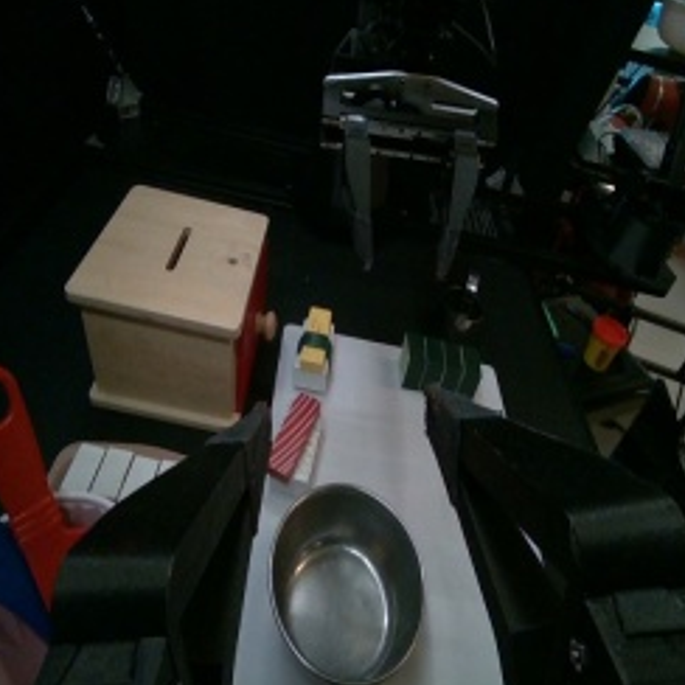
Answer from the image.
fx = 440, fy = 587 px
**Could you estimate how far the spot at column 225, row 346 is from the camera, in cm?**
approx. 38 cm

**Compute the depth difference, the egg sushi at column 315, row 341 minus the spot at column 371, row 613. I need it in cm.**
approx. 12 cm

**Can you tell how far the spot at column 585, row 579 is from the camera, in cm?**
approx. 7 cm

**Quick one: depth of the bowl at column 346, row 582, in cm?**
approx. 36 cm

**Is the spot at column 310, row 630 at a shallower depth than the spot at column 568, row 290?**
yes

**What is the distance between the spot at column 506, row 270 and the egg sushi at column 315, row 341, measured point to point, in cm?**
approx. 38 cm

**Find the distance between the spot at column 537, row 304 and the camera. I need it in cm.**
approx. 66 cm

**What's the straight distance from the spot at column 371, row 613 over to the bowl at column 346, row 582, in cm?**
approx. 3 cm

